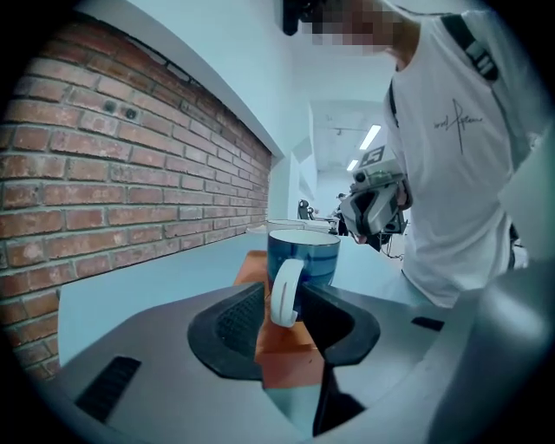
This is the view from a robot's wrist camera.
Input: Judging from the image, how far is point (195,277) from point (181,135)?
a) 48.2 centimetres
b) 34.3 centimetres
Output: a
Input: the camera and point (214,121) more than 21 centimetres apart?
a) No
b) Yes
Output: b
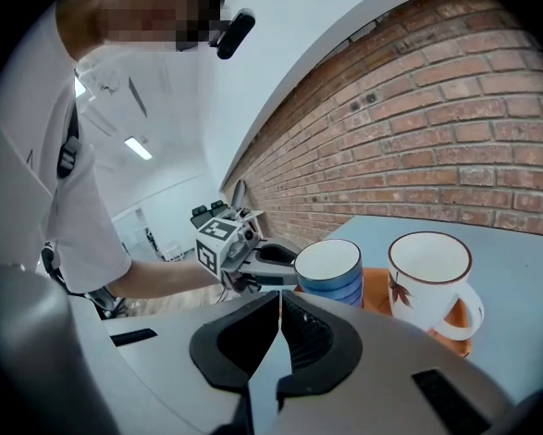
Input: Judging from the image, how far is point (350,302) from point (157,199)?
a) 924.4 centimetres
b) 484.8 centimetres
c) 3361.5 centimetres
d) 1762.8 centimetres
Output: b
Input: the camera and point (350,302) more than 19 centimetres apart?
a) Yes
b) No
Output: b
